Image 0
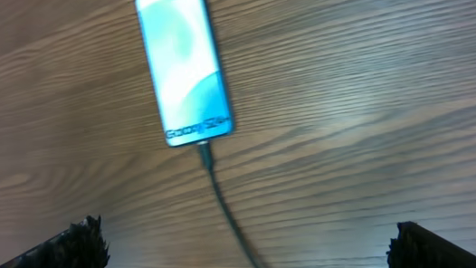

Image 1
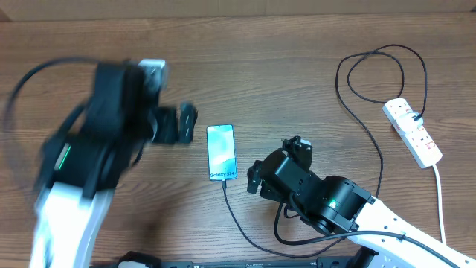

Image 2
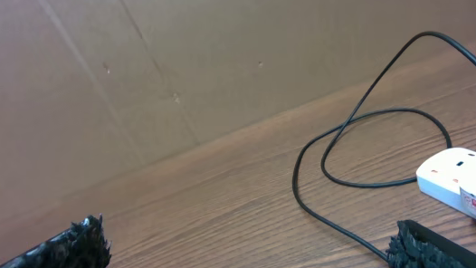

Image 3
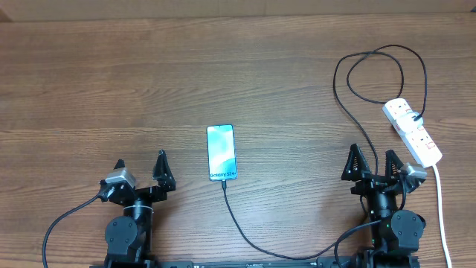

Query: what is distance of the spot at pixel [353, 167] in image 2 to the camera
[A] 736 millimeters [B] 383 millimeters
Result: [B]
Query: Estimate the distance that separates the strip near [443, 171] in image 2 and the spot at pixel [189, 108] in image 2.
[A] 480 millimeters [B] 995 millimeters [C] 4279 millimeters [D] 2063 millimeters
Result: [A]
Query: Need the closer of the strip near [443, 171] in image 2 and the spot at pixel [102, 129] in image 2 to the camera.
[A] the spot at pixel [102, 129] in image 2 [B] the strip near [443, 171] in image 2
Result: [B]
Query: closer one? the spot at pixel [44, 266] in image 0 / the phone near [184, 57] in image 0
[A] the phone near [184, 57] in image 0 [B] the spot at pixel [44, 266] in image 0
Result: [B]
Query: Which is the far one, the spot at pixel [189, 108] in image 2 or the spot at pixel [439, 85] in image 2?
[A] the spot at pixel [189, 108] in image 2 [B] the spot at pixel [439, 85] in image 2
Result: [A]
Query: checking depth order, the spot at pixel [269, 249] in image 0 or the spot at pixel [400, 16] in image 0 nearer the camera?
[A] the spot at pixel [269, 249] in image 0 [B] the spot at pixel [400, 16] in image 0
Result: [B]
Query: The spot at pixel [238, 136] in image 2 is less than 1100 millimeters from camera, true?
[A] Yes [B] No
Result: [A]
